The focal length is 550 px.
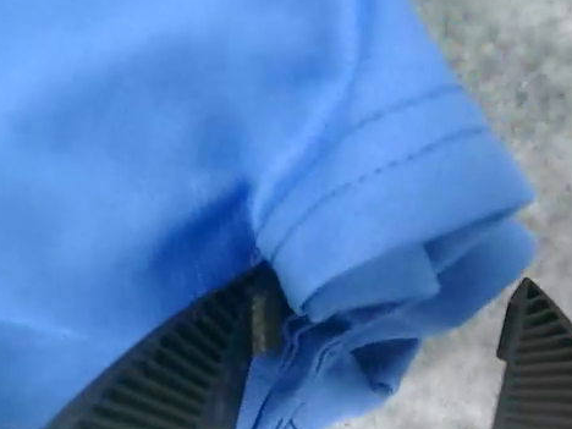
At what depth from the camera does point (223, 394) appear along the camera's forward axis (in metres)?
0.098

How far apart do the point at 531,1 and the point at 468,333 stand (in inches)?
2.98

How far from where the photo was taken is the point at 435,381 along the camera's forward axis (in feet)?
0.447

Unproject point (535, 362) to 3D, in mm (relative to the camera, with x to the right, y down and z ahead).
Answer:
(43, 25, 93)

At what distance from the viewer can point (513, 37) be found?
0.109 metres

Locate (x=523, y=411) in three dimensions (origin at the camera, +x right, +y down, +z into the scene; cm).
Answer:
(3.7, 3.0, 8.4)

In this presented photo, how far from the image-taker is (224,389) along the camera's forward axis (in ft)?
0.323

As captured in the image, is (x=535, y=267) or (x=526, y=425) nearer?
(x=526, y=425)

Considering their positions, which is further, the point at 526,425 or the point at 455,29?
the point at 455,29

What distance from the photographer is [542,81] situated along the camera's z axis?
0.112 meters

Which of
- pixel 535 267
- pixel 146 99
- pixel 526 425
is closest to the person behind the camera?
pixel 526 425

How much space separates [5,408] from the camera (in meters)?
0.126

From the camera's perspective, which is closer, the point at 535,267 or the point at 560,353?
the point at 560,353

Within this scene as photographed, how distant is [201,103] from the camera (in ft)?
0.344

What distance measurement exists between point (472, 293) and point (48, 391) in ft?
0.306

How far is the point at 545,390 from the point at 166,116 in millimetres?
82

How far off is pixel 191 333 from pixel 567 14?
0.318ft

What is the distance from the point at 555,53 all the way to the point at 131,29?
84mm

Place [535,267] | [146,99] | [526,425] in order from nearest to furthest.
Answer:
[526,425], [146,99], [535,267]

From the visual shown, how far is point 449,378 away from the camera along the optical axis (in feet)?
0.446

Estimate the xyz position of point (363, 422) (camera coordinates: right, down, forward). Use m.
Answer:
(0.020, 0.052, 0.140)

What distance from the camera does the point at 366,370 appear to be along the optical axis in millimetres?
121
